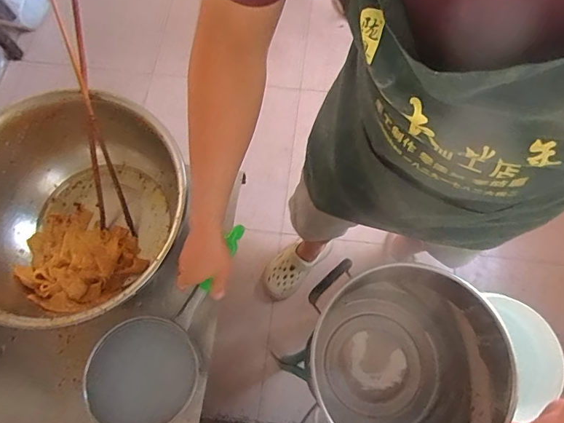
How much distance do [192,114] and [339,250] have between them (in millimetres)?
967

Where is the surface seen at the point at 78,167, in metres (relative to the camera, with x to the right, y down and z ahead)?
(-0.408, -0.089, 0.827)

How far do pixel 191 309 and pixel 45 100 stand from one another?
1.472 ft

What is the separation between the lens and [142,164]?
30.37 inches

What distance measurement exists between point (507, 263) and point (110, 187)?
1.242 metres

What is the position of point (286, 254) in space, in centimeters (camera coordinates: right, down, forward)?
(1.5, 14.1, 133.7)

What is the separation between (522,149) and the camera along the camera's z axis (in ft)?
1.123

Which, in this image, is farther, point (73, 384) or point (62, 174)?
point (62, 174)

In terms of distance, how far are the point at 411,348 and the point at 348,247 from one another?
24.34 inches

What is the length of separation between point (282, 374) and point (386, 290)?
2.111ft

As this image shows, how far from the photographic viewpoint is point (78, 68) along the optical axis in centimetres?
68.2

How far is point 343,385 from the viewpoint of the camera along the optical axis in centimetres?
74.1

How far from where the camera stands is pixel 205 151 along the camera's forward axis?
49.3 centimetres

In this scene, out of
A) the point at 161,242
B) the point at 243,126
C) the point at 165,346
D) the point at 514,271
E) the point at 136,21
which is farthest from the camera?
the point at 136,21

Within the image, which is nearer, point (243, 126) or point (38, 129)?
point (243, 126)

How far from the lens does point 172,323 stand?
66.6 cm

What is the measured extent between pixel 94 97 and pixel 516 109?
642 millimetres

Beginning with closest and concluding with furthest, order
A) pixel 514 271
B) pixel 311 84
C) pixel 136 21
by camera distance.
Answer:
pixel 514 271
pixel 311 84
pixel 136 21

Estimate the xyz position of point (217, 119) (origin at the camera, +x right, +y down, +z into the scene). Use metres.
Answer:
(-0.076, -0.109, 0.482)

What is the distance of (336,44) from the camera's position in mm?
1636

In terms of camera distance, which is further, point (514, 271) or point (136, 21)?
point (136, 21)

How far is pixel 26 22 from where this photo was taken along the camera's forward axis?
152.8 centimetres

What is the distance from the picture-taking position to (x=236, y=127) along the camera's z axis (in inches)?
19.45
